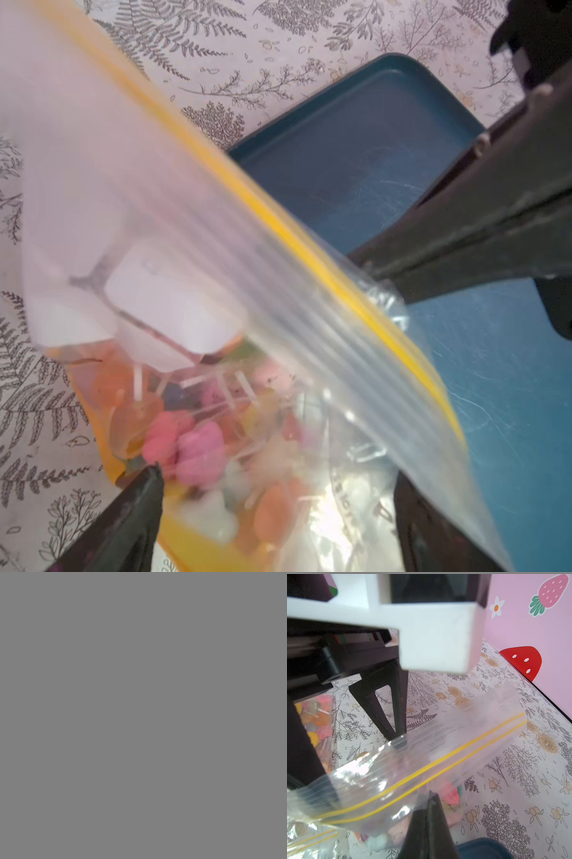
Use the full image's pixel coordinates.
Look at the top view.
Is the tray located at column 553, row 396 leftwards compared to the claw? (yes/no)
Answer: no
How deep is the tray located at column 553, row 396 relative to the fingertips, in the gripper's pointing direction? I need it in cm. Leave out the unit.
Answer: 11.0
